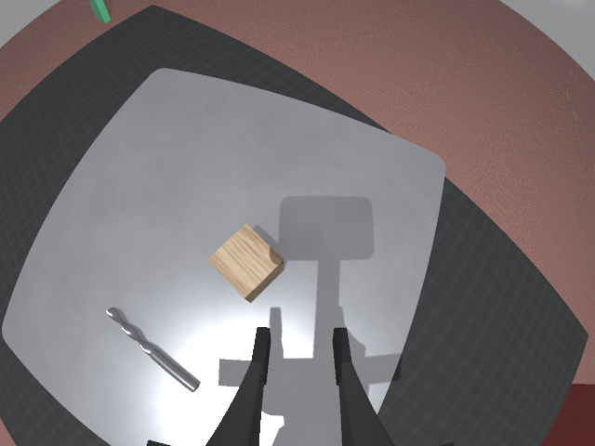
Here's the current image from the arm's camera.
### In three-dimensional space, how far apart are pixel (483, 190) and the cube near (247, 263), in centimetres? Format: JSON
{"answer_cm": 123.1}

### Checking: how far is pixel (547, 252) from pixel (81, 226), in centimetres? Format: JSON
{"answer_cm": 156.2}

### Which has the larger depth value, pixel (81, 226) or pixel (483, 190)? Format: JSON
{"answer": "pixel (483, 190)"}

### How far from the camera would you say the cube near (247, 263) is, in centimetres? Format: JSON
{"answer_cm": 16.5}

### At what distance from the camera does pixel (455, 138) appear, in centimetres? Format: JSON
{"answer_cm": 113.6}

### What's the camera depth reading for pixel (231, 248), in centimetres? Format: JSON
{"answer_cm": 16.7}

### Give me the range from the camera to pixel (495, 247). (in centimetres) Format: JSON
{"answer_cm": 21.1}

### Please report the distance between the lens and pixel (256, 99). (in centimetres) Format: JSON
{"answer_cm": 25.4}

